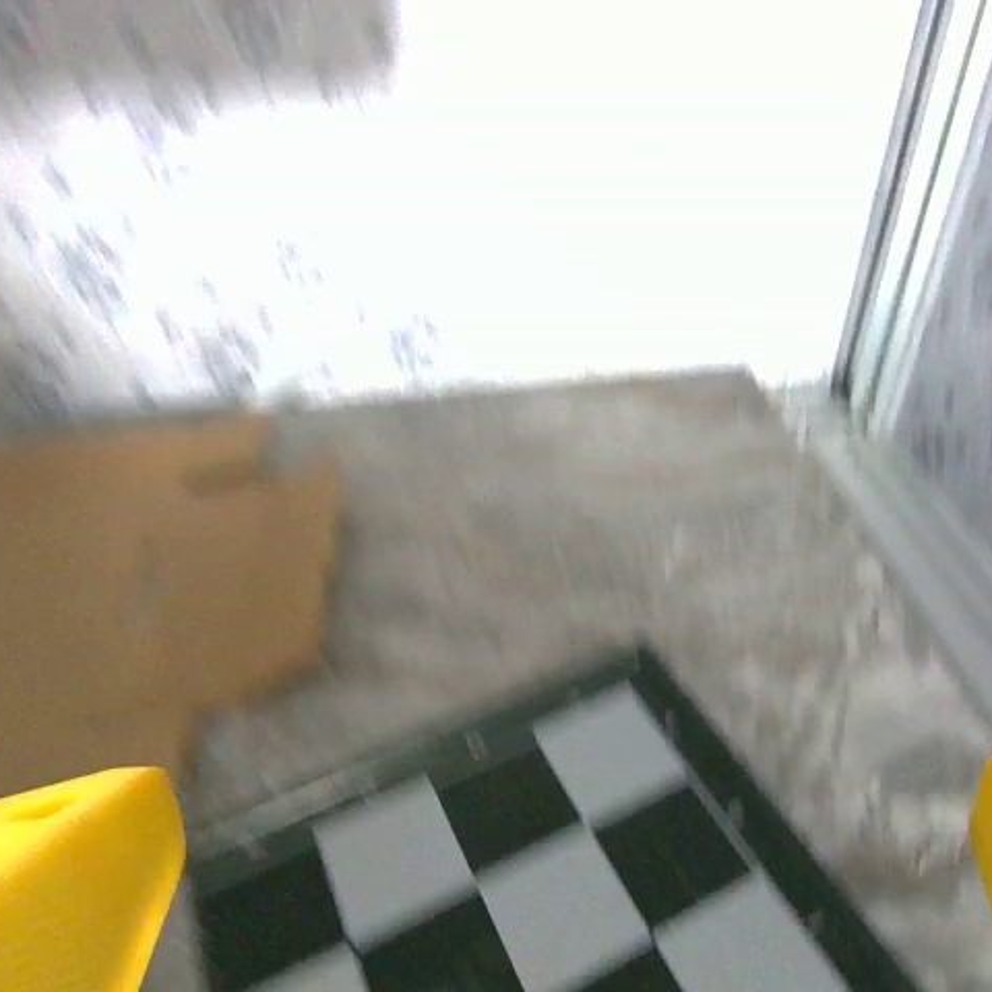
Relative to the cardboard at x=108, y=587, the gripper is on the right.
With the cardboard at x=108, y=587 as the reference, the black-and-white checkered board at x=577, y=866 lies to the right in the picture.
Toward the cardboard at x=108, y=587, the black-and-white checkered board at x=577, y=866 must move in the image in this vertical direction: up.
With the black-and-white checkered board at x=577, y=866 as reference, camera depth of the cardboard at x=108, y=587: farther.
